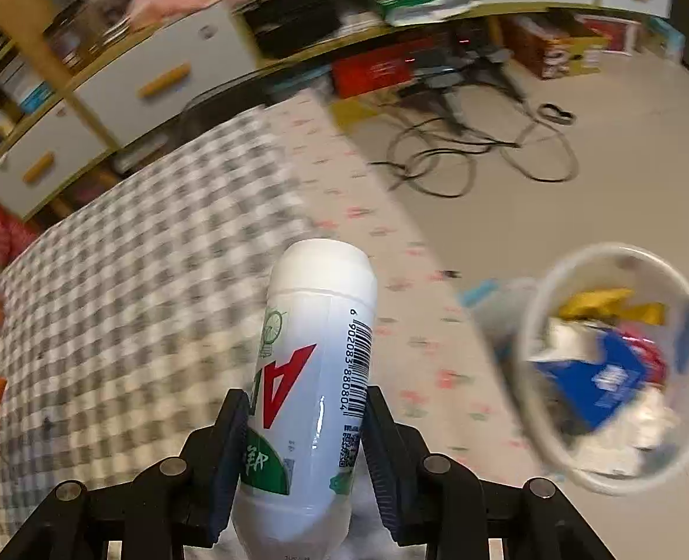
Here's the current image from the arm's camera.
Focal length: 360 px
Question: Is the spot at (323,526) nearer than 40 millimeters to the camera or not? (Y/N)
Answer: N

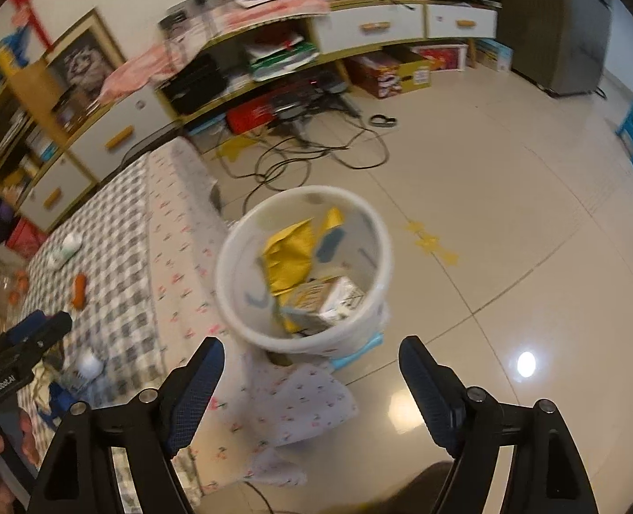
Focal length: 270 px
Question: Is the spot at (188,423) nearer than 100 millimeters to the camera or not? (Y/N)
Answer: Y

